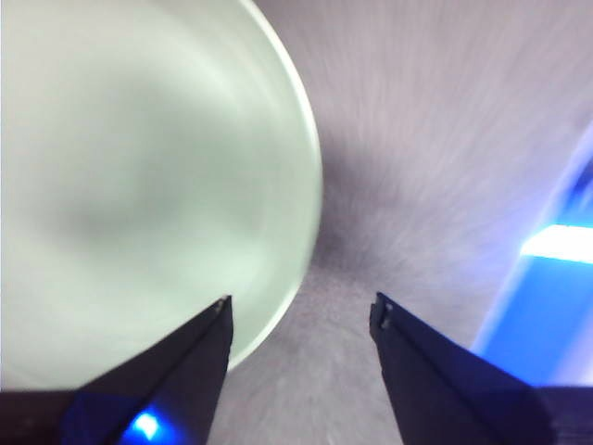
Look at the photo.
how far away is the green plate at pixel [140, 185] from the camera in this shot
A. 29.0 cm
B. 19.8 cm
B. 19.8 cm
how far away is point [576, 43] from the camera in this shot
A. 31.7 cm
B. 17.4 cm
B. 17.4 cm
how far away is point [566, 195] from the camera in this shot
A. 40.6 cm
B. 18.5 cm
B. 18.5 cm
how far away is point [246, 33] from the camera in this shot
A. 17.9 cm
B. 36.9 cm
A. 17.9 cm
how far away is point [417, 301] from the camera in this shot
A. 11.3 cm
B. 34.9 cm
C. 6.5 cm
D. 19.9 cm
D. 19.9 cm
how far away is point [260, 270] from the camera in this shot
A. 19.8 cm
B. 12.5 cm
A. 19.8 cm
